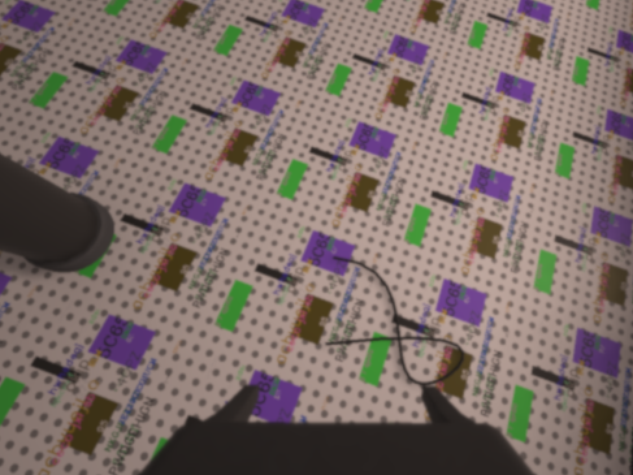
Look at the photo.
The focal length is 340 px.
point (108, 423) z distance from camera: 364 millimeters
point (540, 76) or point (211, 379) farther away: point (540, 76)
point (57, 106) distance from viewpoint: 479 millimeters
point (243, 223) distance to camera: 426 millimeters
